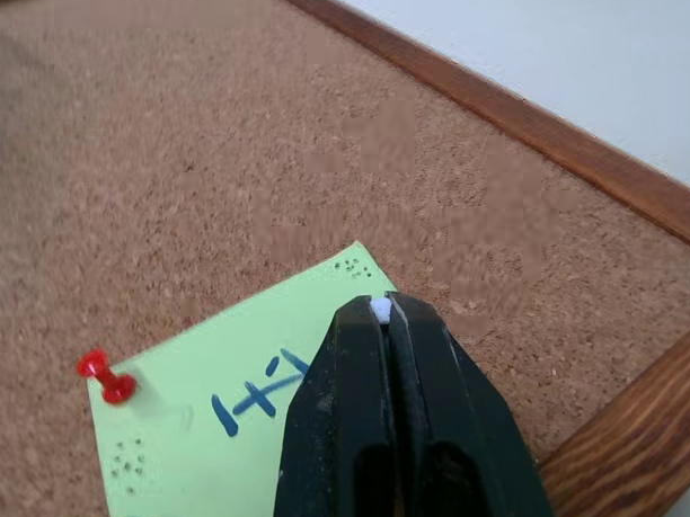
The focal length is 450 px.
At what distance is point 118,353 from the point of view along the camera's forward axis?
109 millimetres

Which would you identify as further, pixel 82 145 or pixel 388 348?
pixel 82 145

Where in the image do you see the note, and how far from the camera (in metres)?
[209,425], 0.096 metres

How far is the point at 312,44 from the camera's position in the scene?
20.1 cm

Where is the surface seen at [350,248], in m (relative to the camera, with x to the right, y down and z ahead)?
(0.001, -0.003, 0.125)

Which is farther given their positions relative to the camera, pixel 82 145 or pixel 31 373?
pixel 82 145

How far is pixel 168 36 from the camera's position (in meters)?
0.215

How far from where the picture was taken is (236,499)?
0.087m

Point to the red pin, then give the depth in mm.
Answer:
(109, 379), 97 mm

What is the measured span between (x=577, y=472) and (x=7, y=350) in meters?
0.134

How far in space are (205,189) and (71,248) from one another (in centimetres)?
4.4

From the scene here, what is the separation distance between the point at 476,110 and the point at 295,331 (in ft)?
0.345

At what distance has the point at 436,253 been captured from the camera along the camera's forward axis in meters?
0.122

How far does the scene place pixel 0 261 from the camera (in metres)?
0.130

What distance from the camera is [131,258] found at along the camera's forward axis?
128 mm

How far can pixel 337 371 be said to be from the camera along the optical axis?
0.231 feet

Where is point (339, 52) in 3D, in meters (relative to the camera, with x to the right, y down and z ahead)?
(-0.002, -0.090, 0.195)

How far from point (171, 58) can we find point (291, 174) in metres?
0.104

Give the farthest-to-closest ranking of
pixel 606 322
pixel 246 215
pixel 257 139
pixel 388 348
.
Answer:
pixel 257 139 > pixel 246 215 > pixel 606 322 > pixel 388 348
